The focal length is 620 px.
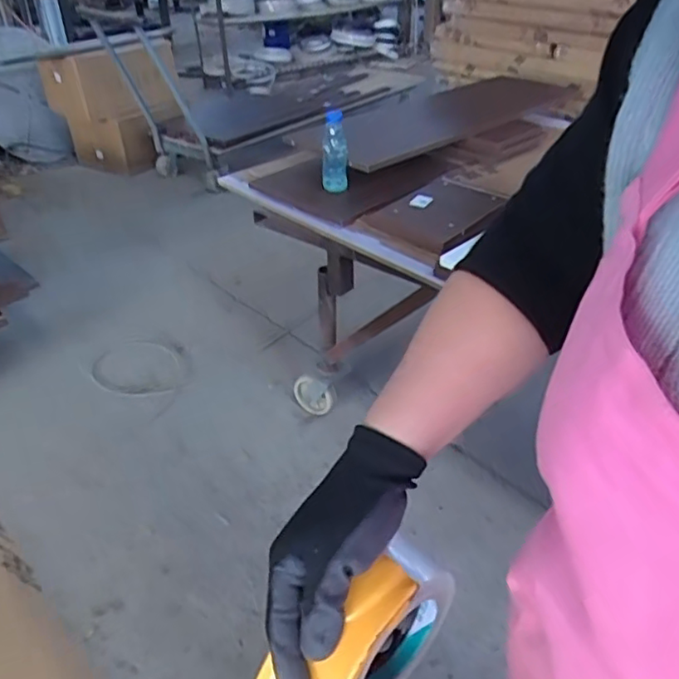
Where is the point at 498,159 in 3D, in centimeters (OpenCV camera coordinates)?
(46.4, -52.4, 180.6)

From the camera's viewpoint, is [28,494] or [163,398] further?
[163,398]

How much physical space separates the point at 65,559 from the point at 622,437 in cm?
147.4

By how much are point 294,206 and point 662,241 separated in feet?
4.58

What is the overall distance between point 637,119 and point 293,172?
1.49m

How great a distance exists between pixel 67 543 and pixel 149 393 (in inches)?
20.97

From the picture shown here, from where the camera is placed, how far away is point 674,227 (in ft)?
0.69

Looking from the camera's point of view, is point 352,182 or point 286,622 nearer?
point 286,622

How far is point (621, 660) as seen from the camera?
215 millimetres

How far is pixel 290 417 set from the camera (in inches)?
72.02

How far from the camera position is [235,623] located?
133.0 cm

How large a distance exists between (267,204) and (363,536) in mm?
1318

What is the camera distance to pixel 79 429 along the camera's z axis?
1.70 metres

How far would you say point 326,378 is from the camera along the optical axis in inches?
67.66

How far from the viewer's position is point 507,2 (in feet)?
8.18

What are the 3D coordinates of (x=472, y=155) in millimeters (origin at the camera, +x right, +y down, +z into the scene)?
(391, -540, 1818)

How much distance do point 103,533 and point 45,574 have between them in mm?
151

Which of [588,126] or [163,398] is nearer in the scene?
[588,126]

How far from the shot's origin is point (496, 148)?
183.8cm

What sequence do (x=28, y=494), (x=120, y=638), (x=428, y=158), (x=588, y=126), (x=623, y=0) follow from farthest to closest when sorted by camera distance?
(x=623, y=0)
(x=428, y=158)
(x=28, y=494)
(x=120, y=638)
(x=588, y=126)

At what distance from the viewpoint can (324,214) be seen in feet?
4.99

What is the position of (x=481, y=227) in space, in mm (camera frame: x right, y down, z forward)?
(325, -255, 1412)

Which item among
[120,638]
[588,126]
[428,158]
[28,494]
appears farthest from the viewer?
[428,158]
